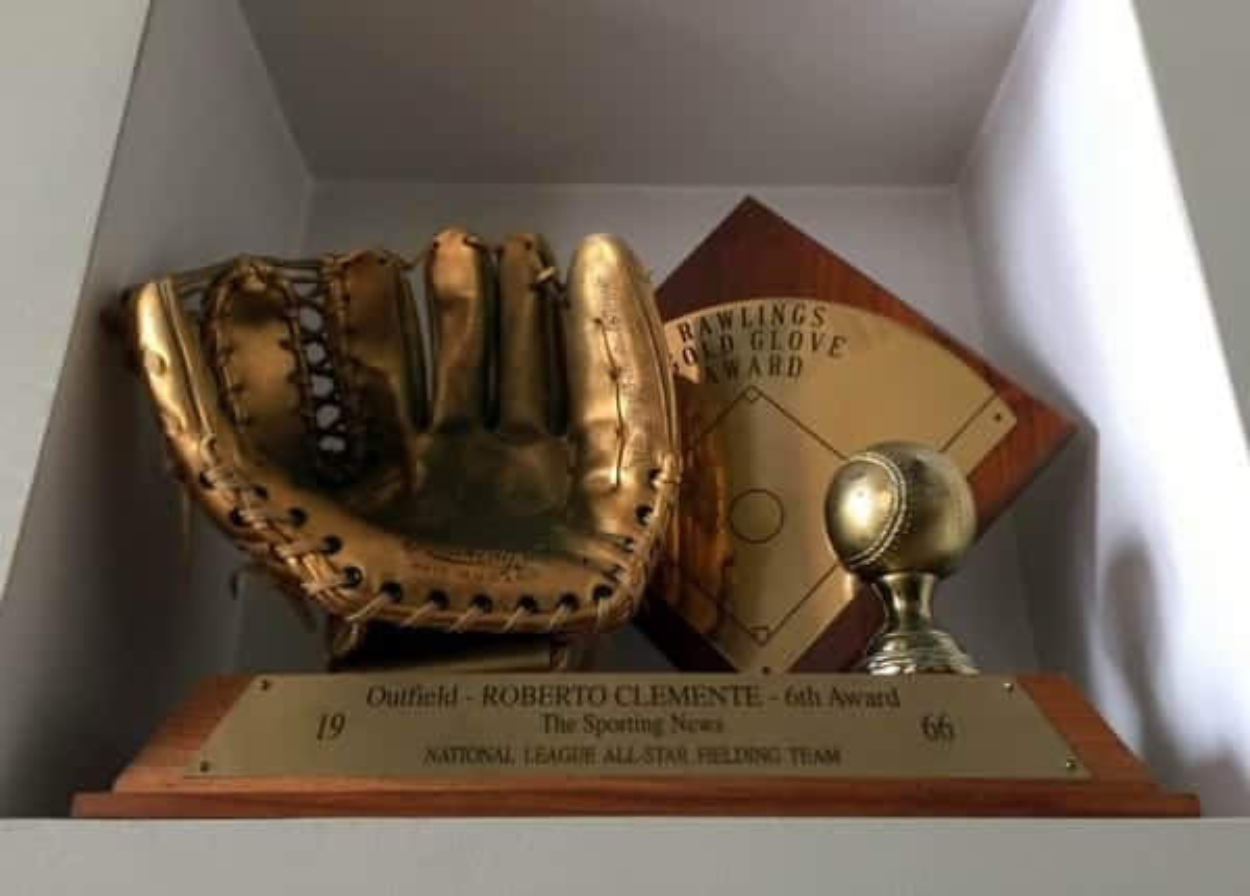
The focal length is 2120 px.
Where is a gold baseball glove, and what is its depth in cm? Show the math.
Position in the image: (415, 438)
Endpoints: (140, 367), (673, 480)
Size in pixels = sqrt((673 - 140)^2 + (480 - 367)^2) = 545 px
Actual size: about 28.4 cm
Distance from the camera = focal length * actual size / size in pixels = 2120 * 28.4 / 545 = 110.5 cm
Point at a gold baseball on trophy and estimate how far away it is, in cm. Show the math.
Position in the image: (903, 549)
Endpoints: (890, 442), (917, 672)
Size in pixels = sqrt((917 - 890)^2 + (672 - 442)^2) = 232 px
Actual size: about 11.3 cm
Distance from the camera = focal length * actual size / size in pixels = 2120 * 11.3 / 232 = 103.3 cm
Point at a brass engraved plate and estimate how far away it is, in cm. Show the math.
Position in the image: (632, 730)
Endpoints: (219, 730), (1069, 749)
Size in pixels = sqrt((1069 - 219)^2 + (749 - 730)^2) = 850 px
Actual size: about 37.8 cm
Distance from the camera = focal length * actual size / size in pixels = 2120 * 37.8 / 850 = 94.3 cm
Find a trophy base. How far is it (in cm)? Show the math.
Position in the image: (632, 792)
Endpoints: (73, 809), (1190, 801)
Size in pixels = sqrt((1190 - 73)^2 + (809 - 801)^2) = 1117 px
Actual size: about 48.5 cm
Distance from the camera = focal length * actual size / size in pixels = 2120 * 48.5 / 1117 = 92.1 cm
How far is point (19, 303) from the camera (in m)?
1.017
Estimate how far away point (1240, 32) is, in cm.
108.8
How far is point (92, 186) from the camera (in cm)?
105.0
